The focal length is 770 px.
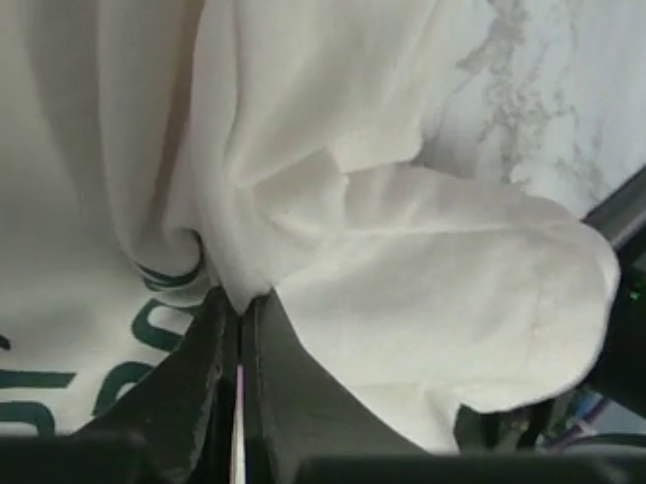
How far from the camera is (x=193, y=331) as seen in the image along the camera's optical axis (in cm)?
11.4

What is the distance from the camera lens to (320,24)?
137 millimetres

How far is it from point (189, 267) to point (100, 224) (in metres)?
0.024

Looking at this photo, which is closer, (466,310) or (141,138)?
(141,138)

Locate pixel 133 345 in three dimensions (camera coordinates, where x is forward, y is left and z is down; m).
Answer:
(0.157, 0.040, 0.021)

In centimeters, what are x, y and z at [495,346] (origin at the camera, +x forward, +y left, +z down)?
(20.5, -4.4, 2.7)

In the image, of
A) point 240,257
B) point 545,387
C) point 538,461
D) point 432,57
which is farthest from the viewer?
point 545,387

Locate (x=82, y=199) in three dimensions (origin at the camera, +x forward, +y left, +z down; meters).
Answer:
(0.131, 0.042, -0.008)

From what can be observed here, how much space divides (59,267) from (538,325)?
0.128 metres

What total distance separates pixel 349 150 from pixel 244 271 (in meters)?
0.038

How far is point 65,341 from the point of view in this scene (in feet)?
0.465

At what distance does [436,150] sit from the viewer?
0.723ft

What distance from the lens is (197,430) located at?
0.259ft

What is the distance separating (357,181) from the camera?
173 mm

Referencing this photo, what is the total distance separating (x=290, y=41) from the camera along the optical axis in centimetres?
13.5

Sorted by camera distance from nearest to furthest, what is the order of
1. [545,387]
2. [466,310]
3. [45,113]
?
[45,113]
[466,310]
[545,387]

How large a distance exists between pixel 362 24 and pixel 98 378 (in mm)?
88

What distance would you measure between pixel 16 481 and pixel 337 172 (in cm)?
12.3

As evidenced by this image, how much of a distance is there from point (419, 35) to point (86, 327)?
0.289 ft

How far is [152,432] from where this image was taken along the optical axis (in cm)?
7.8

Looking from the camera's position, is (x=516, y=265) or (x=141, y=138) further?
(x=516, y=265)

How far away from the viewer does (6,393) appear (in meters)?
0.136

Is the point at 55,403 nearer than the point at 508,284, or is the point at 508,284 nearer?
the point at 55,403
